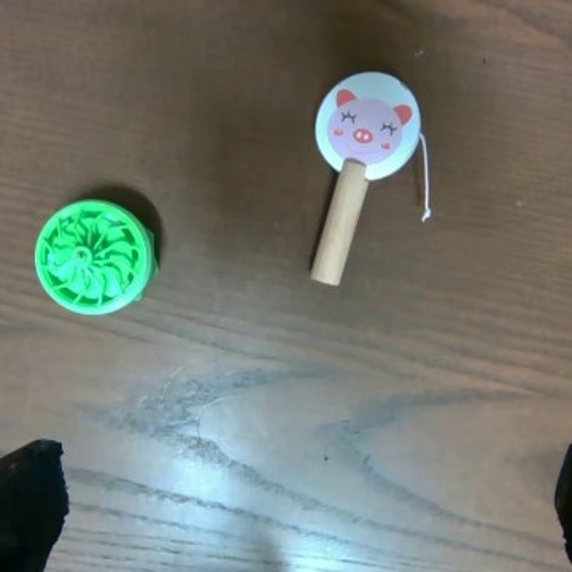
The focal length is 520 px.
### If this picture were rotated 90 degrees clockwise, which of the green toy located at (97, 264) or the white face disc located at (369, 112) would be further left?
the green toy

### Does the right half of the photo contain less or more of the green toy located at (97, 264) than the left half?
less

### Suppose the green toy located at (97, 264) stays put and the wooden handle located at (351, 183) is blown toward it. Would the wooden handle located at (351, 183) drift to the right in the photo?
no

